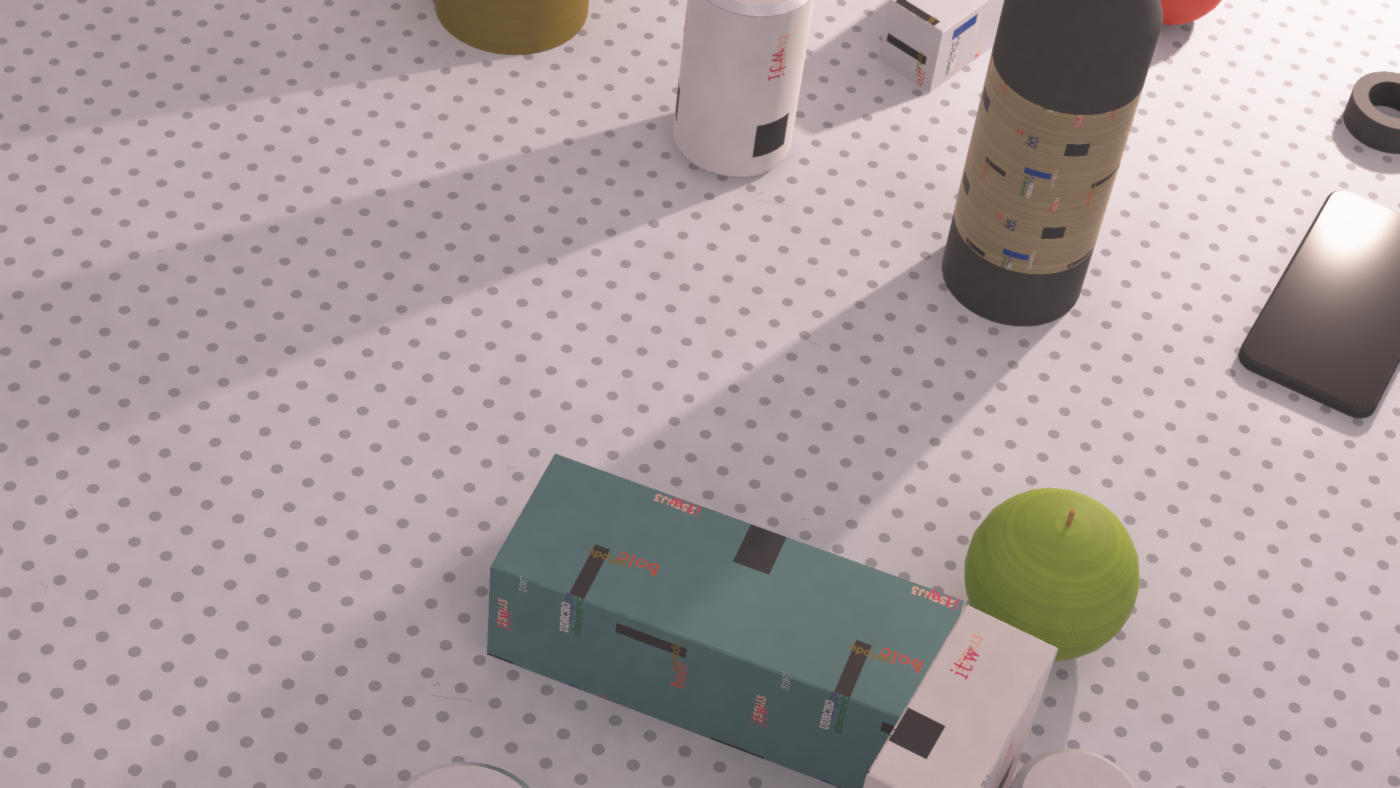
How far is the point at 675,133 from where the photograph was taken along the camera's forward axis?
4.272 ft

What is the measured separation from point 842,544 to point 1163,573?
0.157 meters

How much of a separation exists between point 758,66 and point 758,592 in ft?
1.080

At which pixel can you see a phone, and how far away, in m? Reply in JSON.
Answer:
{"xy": [1335, 310], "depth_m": 1.260}

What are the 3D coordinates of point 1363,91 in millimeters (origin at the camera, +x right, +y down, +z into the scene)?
(384, -175, 1365)

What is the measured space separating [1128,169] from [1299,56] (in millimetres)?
160

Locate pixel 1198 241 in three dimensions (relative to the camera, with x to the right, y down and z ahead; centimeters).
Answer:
(27.4, -8.4, 129.7)

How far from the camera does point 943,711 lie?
34.58 inches

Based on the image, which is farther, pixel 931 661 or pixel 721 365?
pixel 721 365

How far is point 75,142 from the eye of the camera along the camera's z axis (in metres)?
1.270

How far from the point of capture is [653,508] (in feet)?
3.456

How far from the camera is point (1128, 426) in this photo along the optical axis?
3.947 feet

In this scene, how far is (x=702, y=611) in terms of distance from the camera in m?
1.019

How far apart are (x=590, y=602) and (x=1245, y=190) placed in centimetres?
51.4

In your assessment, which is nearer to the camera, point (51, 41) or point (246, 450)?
point (246, 450)

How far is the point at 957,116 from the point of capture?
1348 millimetres

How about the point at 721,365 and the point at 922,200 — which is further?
the point at 922,200

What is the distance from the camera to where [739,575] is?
103.3cm
